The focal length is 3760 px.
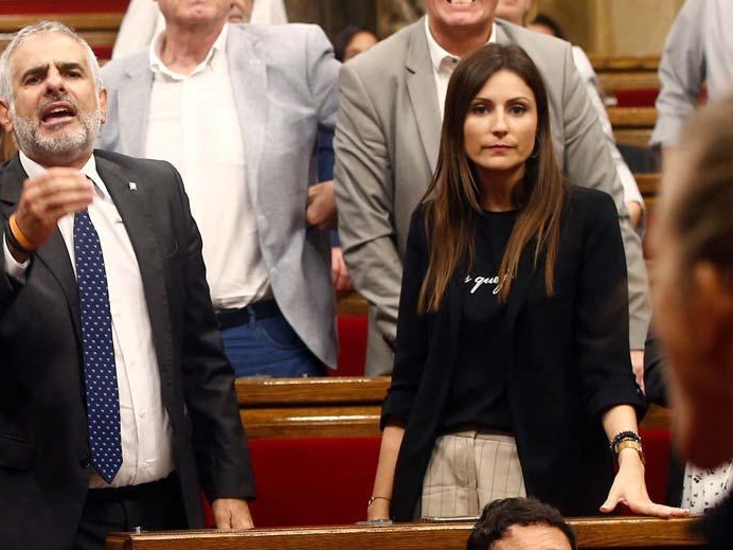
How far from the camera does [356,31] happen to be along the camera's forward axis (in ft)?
40.1

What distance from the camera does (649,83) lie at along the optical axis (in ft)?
47.6

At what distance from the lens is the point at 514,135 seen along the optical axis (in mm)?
6445

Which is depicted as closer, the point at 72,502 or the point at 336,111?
the point at 72,502

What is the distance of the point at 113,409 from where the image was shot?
5.75 metres

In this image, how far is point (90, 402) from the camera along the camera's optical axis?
5.74 metres

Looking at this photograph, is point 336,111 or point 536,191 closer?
point 536,191

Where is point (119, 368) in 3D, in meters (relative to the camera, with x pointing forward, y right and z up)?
(5.83, -0.38, -0.14)

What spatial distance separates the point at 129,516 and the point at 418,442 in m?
0.53

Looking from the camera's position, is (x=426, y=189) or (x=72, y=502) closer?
(x=72, y=502)

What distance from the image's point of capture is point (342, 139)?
305 inches

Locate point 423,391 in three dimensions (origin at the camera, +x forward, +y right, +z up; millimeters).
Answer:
(6145, 93, -190)

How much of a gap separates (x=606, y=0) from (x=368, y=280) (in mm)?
9622

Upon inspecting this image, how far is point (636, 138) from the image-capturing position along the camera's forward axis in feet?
42.6

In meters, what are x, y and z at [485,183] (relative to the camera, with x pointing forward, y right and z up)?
(6.48, 0.21, 0.16)

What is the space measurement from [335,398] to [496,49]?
2.76 ft

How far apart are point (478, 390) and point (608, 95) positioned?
835 cm

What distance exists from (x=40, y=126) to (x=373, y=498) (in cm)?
85

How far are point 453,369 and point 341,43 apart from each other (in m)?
6.11

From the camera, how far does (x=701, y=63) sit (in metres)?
11.0

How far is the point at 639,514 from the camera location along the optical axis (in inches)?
228
